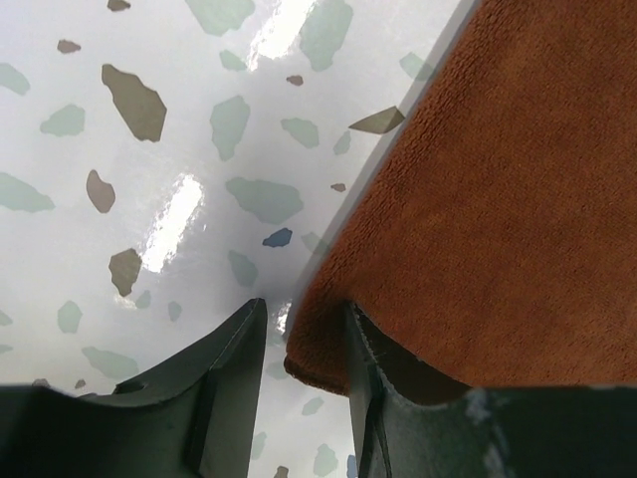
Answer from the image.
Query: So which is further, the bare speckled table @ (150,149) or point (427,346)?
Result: Point (427,346) lies farther out.
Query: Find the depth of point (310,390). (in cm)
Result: 16.9cm.
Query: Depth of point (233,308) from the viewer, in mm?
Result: 151mm or so.
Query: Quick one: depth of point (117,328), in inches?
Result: About 5.8in from the camera.
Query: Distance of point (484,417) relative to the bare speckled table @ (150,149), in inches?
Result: I'd say 5.0in.
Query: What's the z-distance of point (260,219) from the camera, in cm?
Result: Point (260,219) sits about 13.9cm away.
